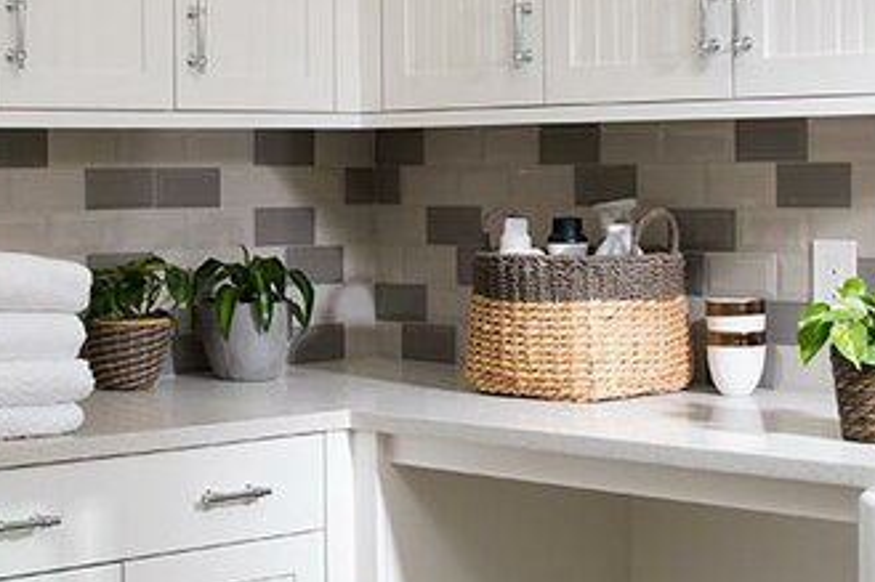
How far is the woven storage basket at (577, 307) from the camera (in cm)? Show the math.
Endpoints: (465, 307), (690, 307)
True size ≈ 34.6 cm
Apparent size = 690 − 465 = 225 px
Focal length ≈ 2180 px
Depth = focal length × true size / apparent size = 2180 × 34.6 / 225 = 335.2 cm
